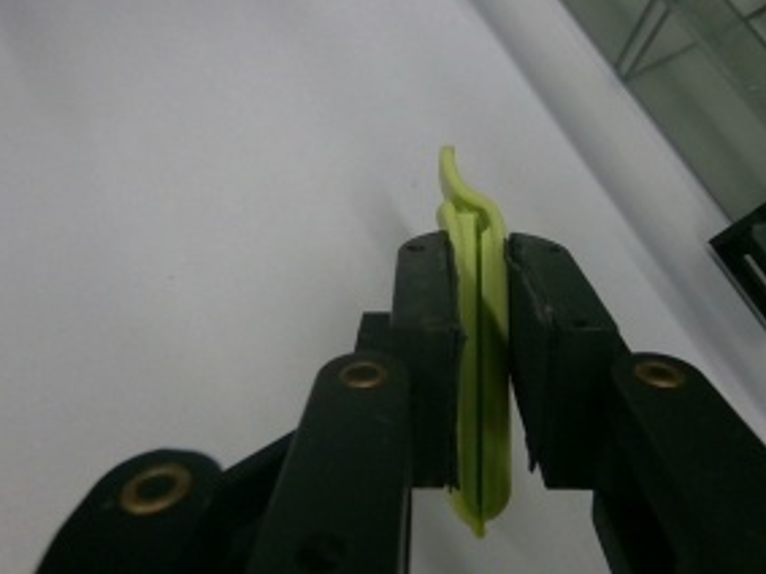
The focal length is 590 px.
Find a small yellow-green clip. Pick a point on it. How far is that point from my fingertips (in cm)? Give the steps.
Where the fingertips would meet: pixel (475, 282), depth: about 11.2 cm
Small yellow-green clip: pixel (472, 223), depth: about 8.8 cm
Forward = object depth - fingertip depth = 8.8 - 11.2 = -2.4 cm
Right of the fingertips: about -0.2 cm
Down from the fingertips: about -1.0 cm
Total distance = sqrt(forward^2 + right^2 + down^2) = sqrt((-2.4)^2 + (-0.2)^2 + (-1.0)^2) = 2.6 cm
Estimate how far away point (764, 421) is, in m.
0.125
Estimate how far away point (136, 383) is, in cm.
12.3
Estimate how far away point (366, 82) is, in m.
0.147
